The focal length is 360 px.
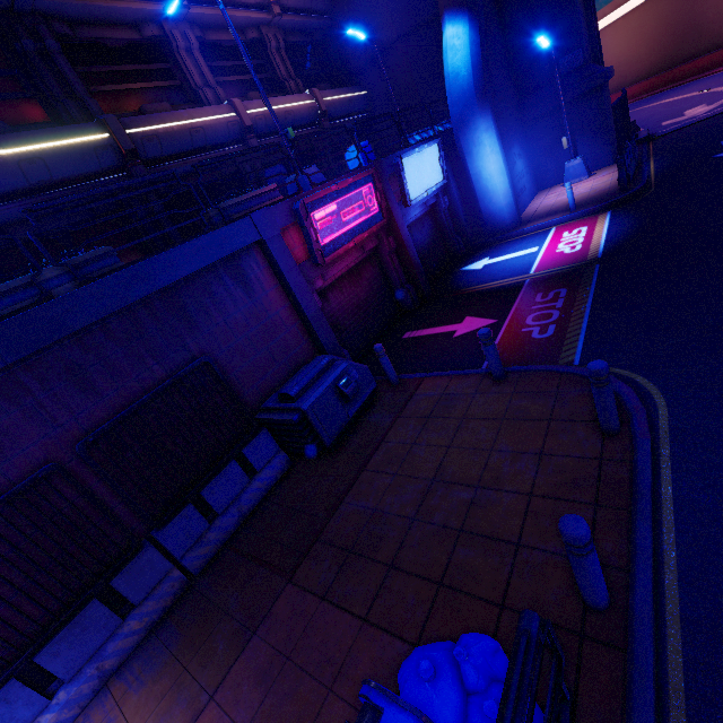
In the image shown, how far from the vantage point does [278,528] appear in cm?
609

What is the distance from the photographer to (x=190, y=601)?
219 inches

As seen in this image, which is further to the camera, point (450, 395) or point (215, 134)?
point (215, 134)

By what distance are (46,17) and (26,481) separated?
13578mm

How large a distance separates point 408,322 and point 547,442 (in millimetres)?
7470

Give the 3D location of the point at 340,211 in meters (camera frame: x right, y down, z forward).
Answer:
(-0.55, -3.97, 9.59)

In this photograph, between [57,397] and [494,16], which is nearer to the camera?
[57,397]

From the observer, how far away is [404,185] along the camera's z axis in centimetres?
1202

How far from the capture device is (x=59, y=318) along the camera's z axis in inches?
204

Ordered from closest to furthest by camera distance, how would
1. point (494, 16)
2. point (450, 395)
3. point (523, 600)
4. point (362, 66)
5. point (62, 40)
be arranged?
1. point (523, 600)
2. point (450, 395)
3. point (62, 40)
4. point (494, 16)
5. point (362, 66)

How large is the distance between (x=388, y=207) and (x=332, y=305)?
3934 millimetres

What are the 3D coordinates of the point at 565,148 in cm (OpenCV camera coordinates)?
(977, -1020, 1731)

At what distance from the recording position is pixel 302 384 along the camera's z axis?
730cm

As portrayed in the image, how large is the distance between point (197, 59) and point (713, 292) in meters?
17.6

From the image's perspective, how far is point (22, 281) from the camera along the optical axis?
17.4ft

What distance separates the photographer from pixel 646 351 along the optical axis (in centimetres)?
608

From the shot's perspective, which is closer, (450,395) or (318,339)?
(450,395)

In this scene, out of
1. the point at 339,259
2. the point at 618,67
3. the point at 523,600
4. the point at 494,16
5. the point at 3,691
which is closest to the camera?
the point at 523,600

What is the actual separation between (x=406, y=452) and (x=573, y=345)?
13.1 feet

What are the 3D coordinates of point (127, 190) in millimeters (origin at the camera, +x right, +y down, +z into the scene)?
(-7391, -5396, 11398)

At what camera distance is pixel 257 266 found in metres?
8.08

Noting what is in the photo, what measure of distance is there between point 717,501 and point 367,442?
4.86m

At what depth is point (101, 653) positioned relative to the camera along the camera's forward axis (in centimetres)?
498
